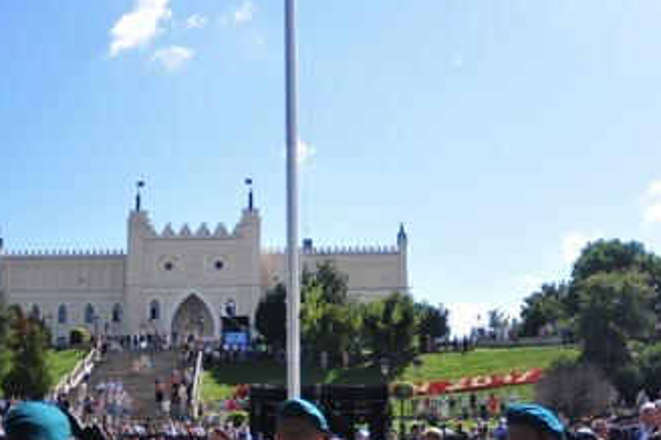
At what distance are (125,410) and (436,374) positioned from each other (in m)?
22.1

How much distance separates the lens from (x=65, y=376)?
5786cm

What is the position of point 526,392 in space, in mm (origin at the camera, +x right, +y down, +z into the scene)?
(10444, 9253, 47526)

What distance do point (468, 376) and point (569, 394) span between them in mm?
16882

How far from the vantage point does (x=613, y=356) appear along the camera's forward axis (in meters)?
51.0

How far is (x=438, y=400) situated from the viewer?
153 ft

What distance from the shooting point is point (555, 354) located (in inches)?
2508

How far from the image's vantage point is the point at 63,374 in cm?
6132

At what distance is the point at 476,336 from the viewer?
75.9m

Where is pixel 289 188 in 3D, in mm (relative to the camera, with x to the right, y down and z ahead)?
(-552, -390, 11812)

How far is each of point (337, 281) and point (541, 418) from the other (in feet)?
249

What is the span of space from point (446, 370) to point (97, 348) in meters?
25.9

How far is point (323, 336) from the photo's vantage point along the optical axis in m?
62.1

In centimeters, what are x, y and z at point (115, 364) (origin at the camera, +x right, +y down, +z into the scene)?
(-1539, 1037, 6292)

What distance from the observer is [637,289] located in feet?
177

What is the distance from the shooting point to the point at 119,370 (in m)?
60.7

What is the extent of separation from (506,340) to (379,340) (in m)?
19.2

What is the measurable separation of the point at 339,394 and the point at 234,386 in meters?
35.3
